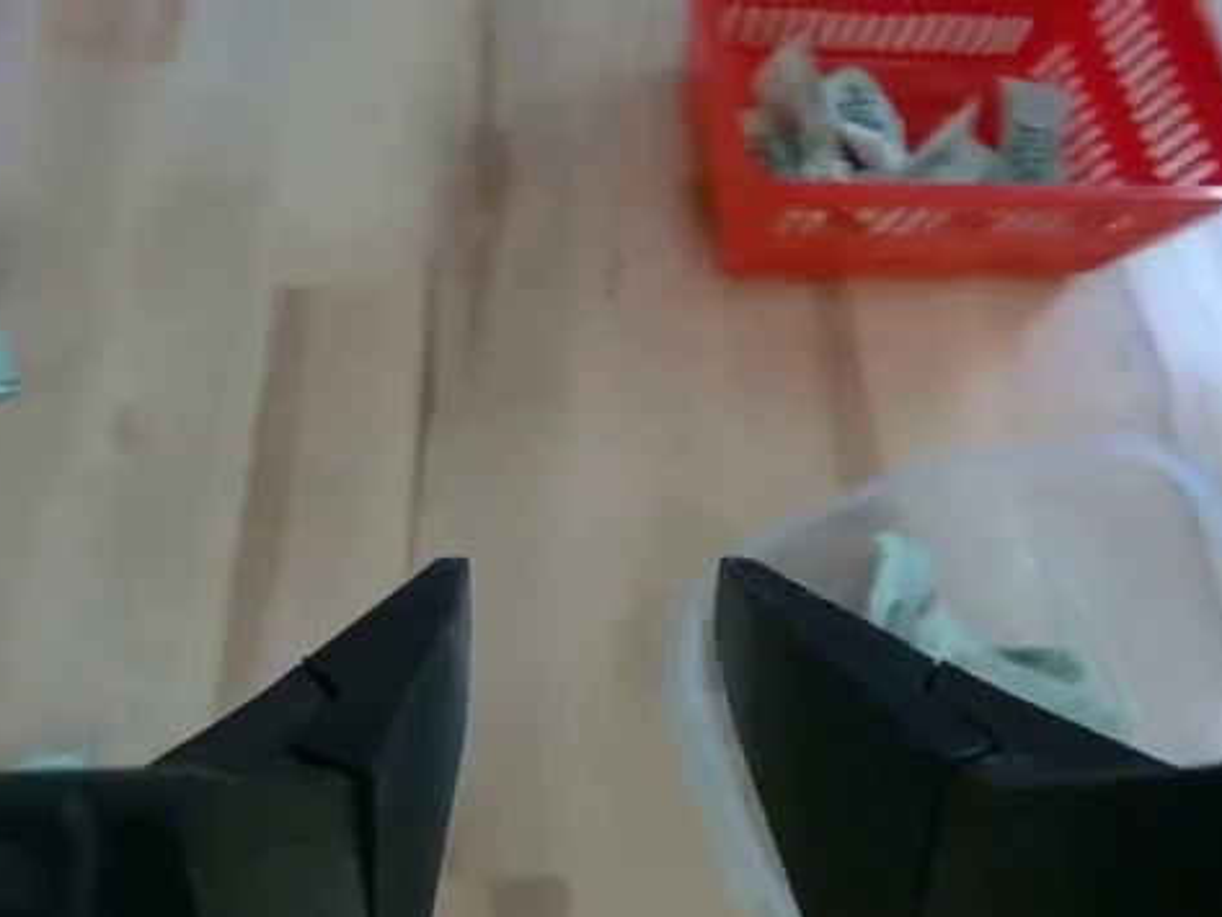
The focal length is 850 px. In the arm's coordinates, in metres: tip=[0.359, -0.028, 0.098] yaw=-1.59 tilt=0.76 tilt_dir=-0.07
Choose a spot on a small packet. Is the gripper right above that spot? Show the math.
Small packet: pixel (1034, 102)
Going straight down, the gripper lands at: (550, 706)
Gap right in the image ~ 0.158 m
Gap up in the image ~ 0.191 m
Image right, in the arm's axes = (cos(yaw), sin(yaw)) = (cos(-1.59), sin(-1.59)) = (-0.019, -1.000)
Image up, in the arm's axes = (-sin(yaw), cos(yaw)) = (1.000, -0.019)
Move = gap right * image right + gap up * image up = 0.158 * (-0.019, -1.000) + 0.191 * (1.000, -0.019) = (0.188, -0.162) m
Target = tip + move = (0.359, -0.028) + (0.188, -0.162) = (0.547, -0.190) m
Distance to move = sqrt(0.188**2 + (-0.162)**2) = 0.248 m
Lined up (within 0.02 m)? 0.248 >= 0.02, so no
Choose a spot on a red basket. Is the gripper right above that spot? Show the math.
Red basket: pixel (1171, 156)
Going straight down, the gripper lands at: (550, 706)
Gap right in the image ~ 0.181 m
Gap up in the image ~ 0.155 m
Image right, in the arm's axes = (cos(yaw), sin(yaw)) = (cos(-1.59), sin(-1.59)) = (-0.019, -1.000)
Image up, in the arm's axes = (-sin(yaw), cos(yaw)) = (1.000, -0.019)
Move = gap right * image right + gap up * image up = 0.181 * (-0.019, -1.000) + 0.155 * (1.000, -0.019) = (0.152, -0.184) m
Target = tip + move = (0.359, -0.028) + (0.152, -0.184) = (0.511, -0.212) m
Distance to move = sqrt(0.152**2 + (-0.184)**2) = 0.239 m
Lined up (within 0.02 m)? 0.239 >= 0.02, so no
